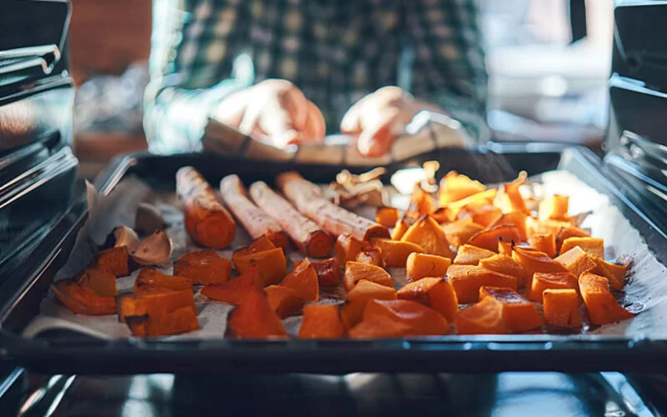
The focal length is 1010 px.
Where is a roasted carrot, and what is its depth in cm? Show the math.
Location: (327, 209)
Edge pixels: (277, 180), (388, 237)
Size in the image = sqrt((388 - 277)^2 + (237 - 180)^2) = 125 px
Real size: about 10.8 cm
Depth = focal length * real size / size in the image = 1010 * 10.8 / 125 = 87.3 cm
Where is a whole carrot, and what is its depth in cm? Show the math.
Location: (293, 222)
Edge pixels: (252, 184), (328, 253)
Size in the image = sqrt((328 - 252)^2 + (253 - 184)^2) = 103 px
Real size: about 8.6 cm
Depth = focal length * real size / size in the image = 1010 * 8.6 / 103 = 84.3 cm
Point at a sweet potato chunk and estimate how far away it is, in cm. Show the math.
Location: (409, 315)
Edge pixels: (366, 304), (448, 327)
Size in the image = sqrt((448 - 366)^2 + (327 - 304)^2) = 85 px
Real size: about 5.5 cm
Depth = focal length * real size / size in the image = 1010 * 5.5 / 85 = 65.4 cm
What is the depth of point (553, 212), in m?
0.85
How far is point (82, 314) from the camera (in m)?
0.69
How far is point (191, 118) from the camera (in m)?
1.25
